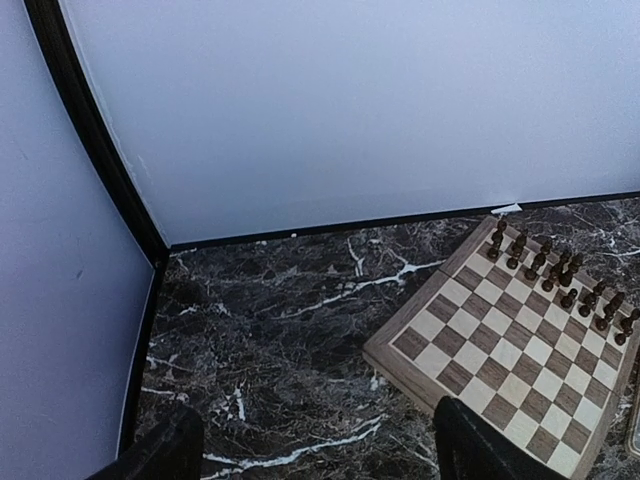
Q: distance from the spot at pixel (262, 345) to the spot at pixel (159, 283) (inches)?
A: About 8.5 in
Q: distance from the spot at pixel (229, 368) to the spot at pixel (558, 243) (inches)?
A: About 20.1 in
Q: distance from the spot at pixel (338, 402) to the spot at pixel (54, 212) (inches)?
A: About 15.3 in
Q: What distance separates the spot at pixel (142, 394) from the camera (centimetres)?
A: About 35.6 cm
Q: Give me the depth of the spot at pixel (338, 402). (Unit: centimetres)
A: About 33.6 cm
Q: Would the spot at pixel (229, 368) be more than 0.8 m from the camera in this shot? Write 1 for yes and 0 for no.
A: 0
